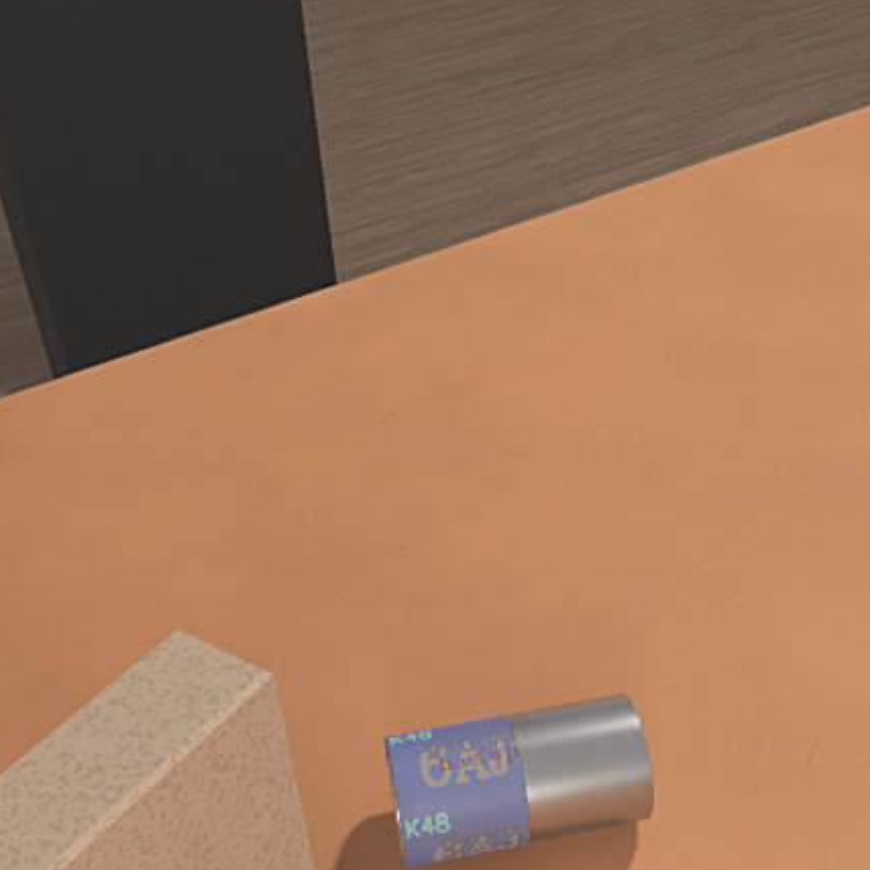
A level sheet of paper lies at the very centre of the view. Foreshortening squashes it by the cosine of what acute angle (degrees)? about 57°
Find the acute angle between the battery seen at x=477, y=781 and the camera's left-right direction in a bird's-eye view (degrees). about 10°
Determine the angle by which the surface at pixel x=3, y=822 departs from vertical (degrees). about 90°
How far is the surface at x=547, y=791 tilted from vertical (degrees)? about 33°
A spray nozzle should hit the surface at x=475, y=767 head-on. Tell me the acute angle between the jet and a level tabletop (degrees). about 66°
